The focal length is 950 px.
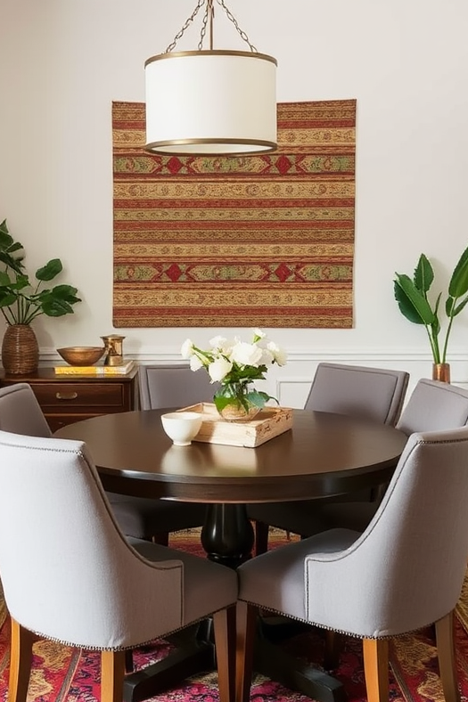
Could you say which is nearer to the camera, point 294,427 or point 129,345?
point 294,427

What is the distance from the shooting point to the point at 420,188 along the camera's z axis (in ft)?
16.3

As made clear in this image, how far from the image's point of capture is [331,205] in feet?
16.3

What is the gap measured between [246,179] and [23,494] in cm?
294

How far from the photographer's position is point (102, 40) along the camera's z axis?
4.89m

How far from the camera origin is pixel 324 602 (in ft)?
8.40

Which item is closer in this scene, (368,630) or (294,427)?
(368,630)

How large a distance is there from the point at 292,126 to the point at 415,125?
630 mm

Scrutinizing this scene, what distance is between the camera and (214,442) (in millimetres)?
3118

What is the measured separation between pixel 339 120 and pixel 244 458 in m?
2.60

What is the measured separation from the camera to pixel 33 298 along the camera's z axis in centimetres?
480

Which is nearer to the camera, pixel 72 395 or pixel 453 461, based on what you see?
pixel 453 461

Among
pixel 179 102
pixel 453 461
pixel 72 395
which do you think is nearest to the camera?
pixel 453 461

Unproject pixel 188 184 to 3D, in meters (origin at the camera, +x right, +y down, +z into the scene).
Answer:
(-0.24, -0.86, 4.95)

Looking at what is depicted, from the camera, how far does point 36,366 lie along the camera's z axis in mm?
4870

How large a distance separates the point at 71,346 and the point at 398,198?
1.87m

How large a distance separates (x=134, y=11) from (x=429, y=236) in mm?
1903

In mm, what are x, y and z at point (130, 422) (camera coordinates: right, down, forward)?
(-382, 265, 3508)

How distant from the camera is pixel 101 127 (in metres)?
4.93

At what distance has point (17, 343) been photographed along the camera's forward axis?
4724 millimetres

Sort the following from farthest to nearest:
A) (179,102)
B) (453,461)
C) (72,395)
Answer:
1. (72,395)
2. (179,102)
3. (453,461)

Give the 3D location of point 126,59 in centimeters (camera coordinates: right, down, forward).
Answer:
(-55, -150, 489)

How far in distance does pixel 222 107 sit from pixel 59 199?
2233 millimetres
